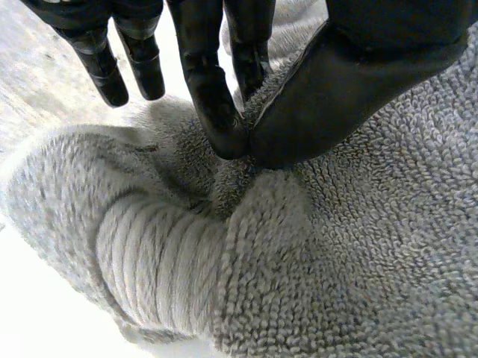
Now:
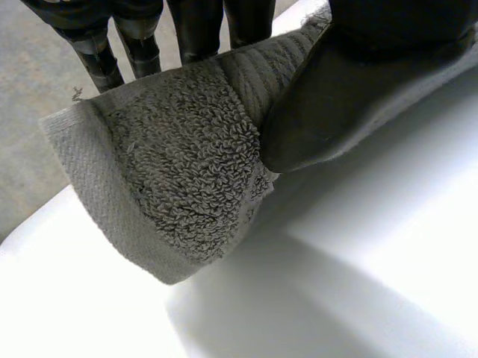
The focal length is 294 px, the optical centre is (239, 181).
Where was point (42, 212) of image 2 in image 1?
out of view
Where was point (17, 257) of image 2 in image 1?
out of view
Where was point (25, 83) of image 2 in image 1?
out of view
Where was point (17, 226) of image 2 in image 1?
out of view
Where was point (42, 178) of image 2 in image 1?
out of view
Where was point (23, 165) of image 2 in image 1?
out of view
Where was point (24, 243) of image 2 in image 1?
out of view
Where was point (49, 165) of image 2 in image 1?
out of view
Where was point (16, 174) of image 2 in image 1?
out of view
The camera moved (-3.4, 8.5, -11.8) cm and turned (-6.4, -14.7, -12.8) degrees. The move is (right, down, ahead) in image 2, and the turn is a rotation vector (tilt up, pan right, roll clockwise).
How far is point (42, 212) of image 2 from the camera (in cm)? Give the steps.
Same point in image 1: out of view, so can't triangulate
Depth by eye ≈ 57.5 cm
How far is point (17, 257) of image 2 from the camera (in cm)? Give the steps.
Same point in image 1: out of view, so can't triangulate
Depth by eye ≈ 47.3 cm
